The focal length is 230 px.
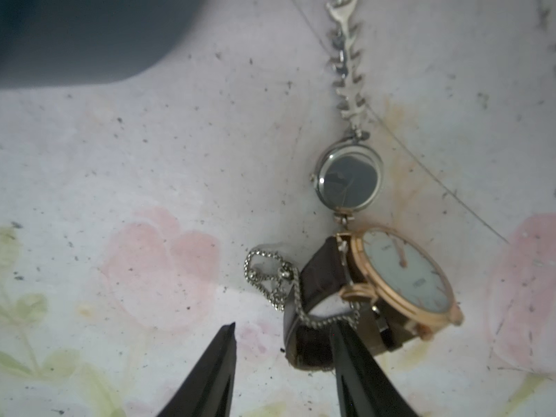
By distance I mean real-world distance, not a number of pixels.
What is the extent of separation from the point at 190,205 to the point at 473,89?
4.43 inches

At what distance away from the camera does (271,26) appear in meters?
0.07

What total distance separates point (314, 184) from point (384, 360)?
10.6 centimetres

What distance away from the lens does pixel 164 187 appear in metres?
0.10

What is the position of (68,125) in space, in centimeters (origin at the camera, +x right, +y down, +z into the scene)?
(-7.8, -2.9, 8.8)

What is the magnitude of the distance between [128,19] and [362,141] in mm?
86

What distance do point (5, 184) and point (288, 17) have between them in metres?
0.13

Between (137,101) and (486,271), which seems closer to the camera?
(137,101)

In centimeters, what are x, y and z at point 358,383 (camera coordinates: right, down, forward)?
(2.3, 4.7, 6.8)

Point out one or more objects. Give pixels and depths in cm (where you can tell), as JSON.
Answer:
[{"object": "silver chain watch", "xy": [348, 181]}, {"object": "brown-strapped watch", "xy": [403, 274], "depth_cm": 8.1}]

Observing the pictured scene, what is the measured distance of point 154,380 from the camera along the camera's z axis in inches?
5.60

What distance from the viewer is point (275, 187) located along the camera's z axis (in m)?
0.10

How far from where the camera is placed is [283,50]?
0.08 metres

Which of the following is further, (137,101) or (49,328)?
(49,328)

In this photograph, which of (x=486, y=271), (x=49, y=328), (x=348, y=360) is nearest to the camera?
(x=348, y=360)

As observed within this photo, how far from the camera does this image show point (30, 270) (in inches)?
4.47

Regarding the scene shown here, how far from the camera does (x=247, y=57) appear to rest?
7.8 cm

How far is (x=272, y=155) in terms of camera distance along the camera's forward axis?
90 mm
